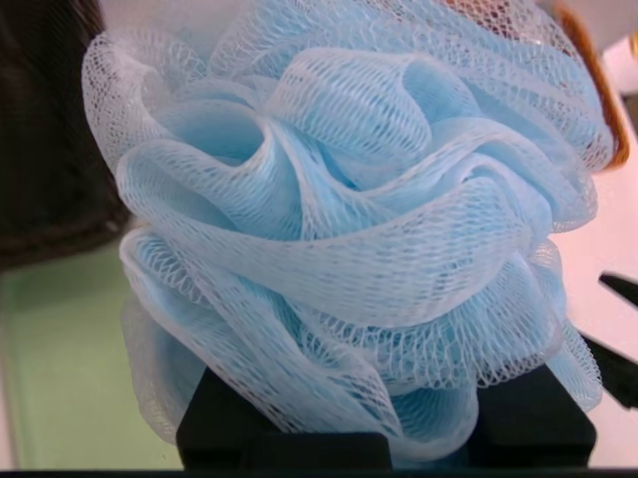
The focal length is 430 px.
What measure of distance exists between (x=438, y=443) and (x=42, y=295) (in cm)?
30.5

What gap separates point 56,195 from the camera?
30.1 centimetres

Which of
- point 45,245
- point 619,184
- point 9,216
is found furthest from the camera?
point 619,184

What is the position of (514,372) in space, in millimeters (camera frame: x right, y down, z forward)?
(36, 25, 79)

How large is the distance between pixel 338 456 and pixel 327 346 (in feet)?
0.059

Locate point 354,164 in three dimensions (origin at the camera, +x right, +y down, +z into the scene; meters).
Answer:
(0.007, -0.015, 0.085)

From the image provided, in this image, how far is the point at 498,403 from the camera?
7.5 centimetres

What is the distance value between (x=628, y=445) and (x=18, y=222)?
0.614m

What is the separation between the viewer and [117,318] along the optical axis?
0.306 m

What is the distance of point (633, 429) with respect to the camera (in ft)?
1.537

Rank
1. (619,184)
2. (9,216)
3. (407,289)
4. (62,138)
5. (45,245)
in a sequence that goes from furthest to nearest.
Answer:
(619,184)
(62,138)
(9,216)
(45,245)
(407,289)

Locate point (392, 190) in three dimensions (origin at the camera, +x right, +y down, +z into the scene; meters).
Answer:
(0.014, -0.009, 0.080)

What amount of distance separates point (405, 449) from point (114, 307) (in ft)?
0.937

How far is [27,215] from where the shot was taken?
291mm

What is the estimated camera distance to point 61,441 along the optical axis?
27.6 cm

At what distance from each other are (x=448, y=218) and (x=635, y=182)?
664mm

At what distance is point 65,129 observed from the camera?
1.032 ft

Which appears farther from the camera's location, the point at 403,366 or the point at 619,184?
the point at 619,184

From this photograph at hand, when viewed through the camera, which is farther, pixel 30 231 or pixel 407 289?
pixel 30 231

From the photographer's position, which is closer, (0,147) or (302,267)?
(302,267)

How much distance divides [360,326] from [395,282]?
0.010m

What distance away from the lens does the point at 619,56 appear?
3.434ft

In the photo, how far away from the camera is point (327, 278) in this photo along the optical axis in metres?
0.074
